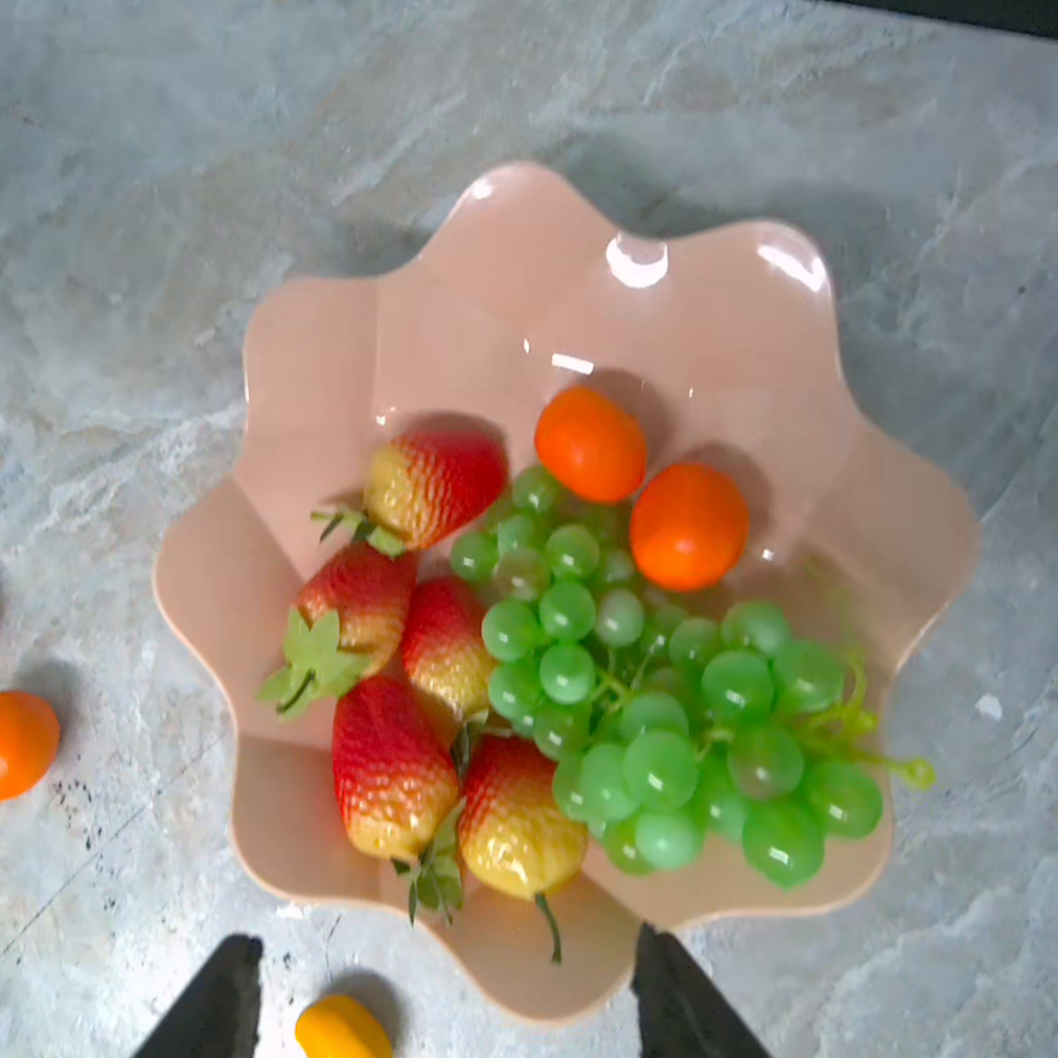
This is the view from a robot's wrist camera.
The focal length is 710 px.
To move the view from the strawberry seen at x=348, y=613 over to the tangerine seen at x=690, y=516, should the camera pan right or left?

right

If this photo were placed immediately to the left of another photo, would the tangerine seen at x=690, y=516 be closer to the join than to this photo's outer edge?

yes

Splitting the image down the middle, would the left piece hold less or more of the strawberry seen at x=348, y=613 than the right piece?

more

